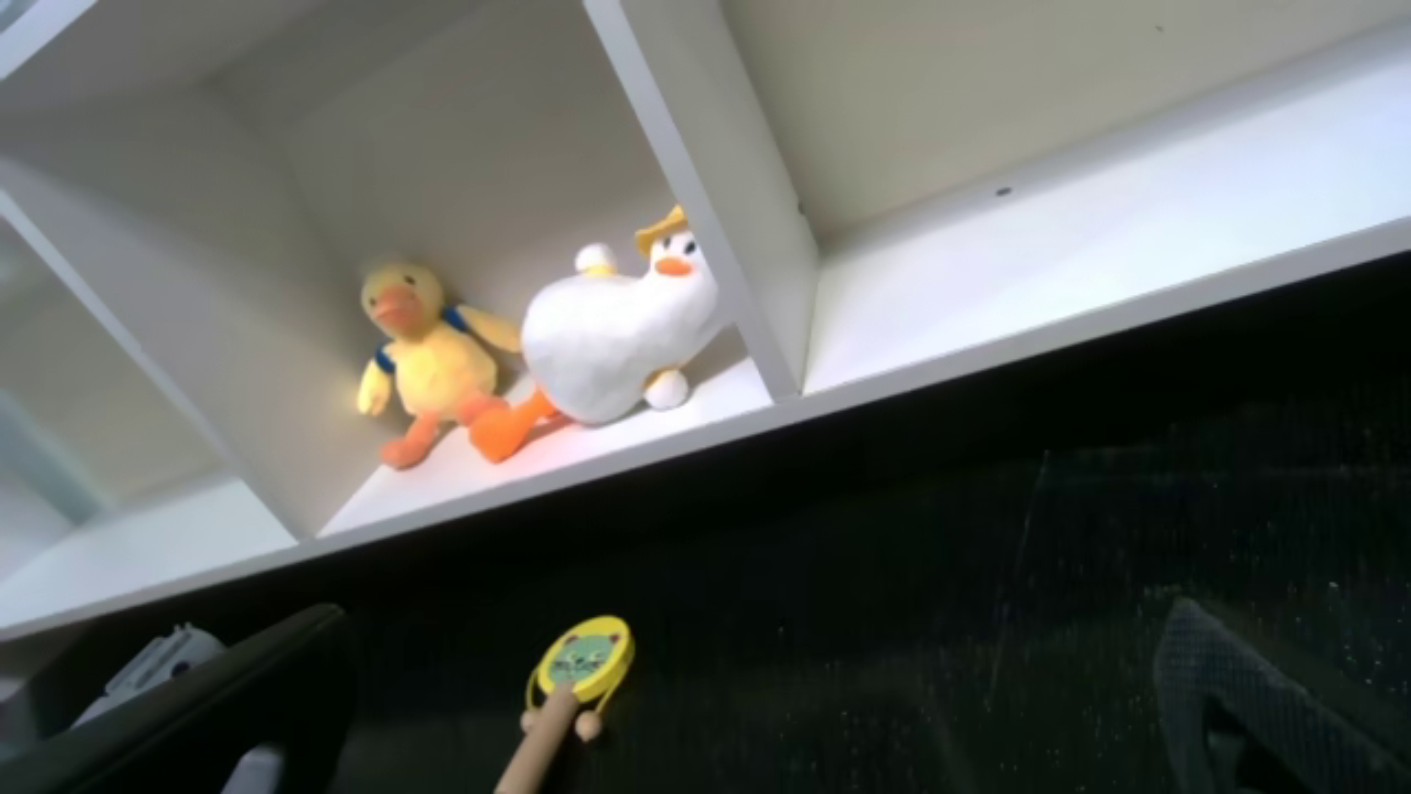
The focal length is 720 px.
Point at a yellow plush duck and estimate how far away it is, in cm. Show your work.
Pixel: (433, 356)
Edges: (368, 363), (493, 368)
Apparent size = sqrt((493 - 368)^2 + (368 - 363)^2) = 125 px
Physical size ≈ 8.4 cm
Depth = focal length * physical size / apparent size = 720 * 8.4 / 125 = 48.4 cm
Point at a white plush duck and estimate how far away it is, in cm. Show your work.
Pixel: (614, 331)
Edges: (559, 283), (618, 416)
Apparent size = sqrt((618 - 559)^2 + (416 - 283)^2) = 145 px
Physical size ≈ 7.2 cm
Depth = focal length * physical size / apparent size = 720 * 7.2 / 145 = 35.8 cm
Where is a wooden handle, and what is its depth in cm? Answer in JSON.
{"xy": [541, 742], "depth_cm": 31.4}
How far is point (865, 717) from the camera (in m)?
0.27
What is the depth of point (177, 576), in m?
0.48
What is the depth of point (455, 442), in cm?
44.8
